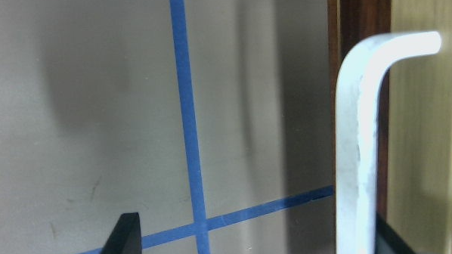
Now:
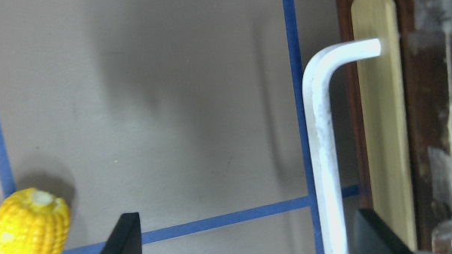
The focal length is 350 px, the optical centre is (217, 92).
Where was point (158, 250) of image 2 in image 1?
out of view
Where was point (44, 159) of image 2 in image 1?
out of view
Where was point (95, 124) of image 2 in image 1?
out of view
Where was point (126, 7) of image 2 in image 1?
out of view
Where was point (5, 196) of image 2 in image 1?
out of view
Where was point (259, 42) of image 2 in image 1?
[138, 41]
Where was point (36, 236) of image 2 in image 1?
out of view
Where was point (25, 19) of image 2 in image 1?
out of view
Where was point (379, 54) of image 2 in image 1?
moved
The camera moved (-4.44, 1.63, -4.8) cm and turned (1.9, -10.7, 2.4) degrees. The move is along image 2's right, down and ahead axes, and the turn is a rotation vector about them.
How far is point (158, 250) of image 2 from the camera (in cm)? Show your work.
Same point in image 1: out of view, so can't triangulate
Depth ~ 29.6 cm
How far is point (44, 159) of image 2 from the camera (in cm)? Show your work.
Same point in image 1: out of view, so can't triangulate
Depth ~ 27.1 cm
